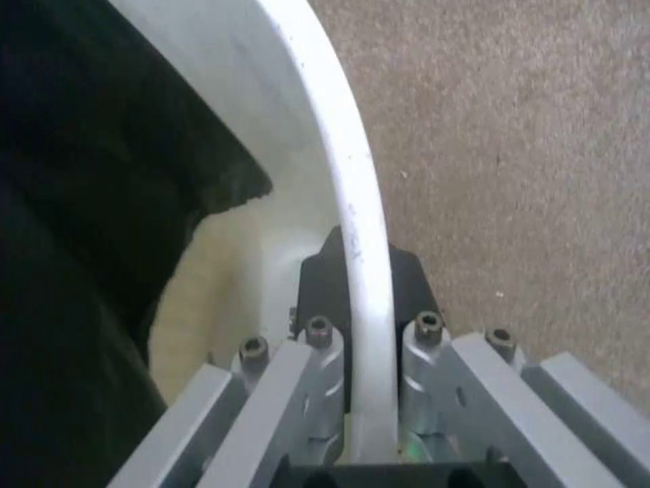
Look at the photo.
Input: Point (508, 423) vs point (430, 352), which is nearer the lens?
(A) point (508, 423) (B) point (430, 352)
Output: (A)
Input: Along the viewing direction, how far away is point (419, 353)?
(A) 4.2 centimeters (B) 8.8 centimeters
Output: (B)
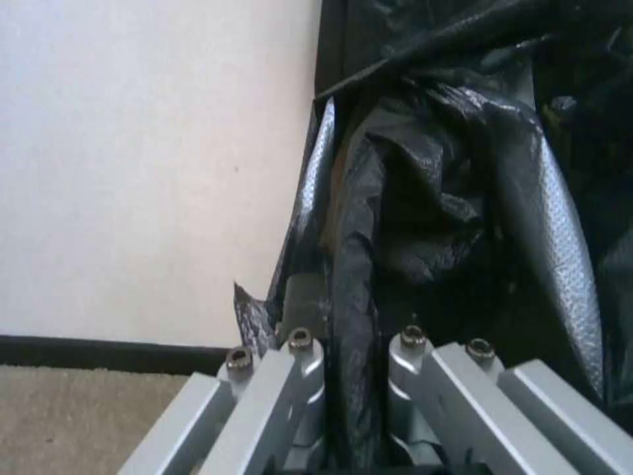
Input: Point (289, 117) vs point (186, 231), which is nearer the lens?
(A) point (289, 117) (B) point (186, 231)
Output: (A)
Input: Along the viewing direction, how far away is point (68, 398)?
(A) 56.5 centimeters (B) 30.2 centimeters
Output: (A)
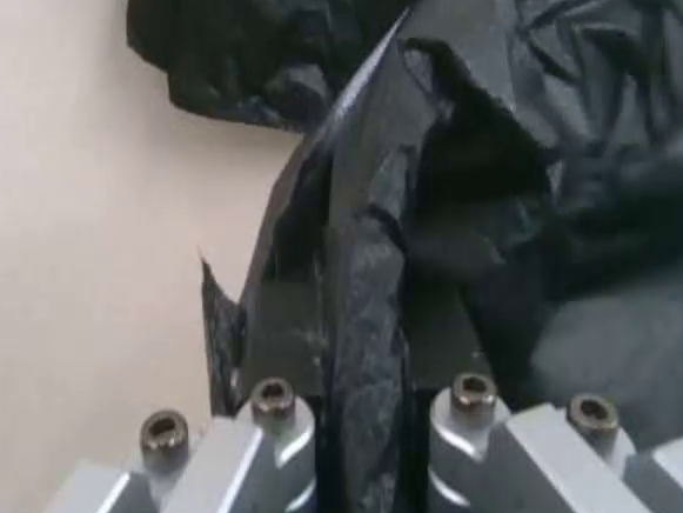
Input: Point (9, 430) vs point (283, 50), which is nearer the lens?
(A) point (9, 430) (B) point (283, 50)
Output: (B)
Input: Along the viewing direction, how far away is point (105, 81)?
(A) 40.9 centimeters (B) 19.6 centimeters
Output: (A)
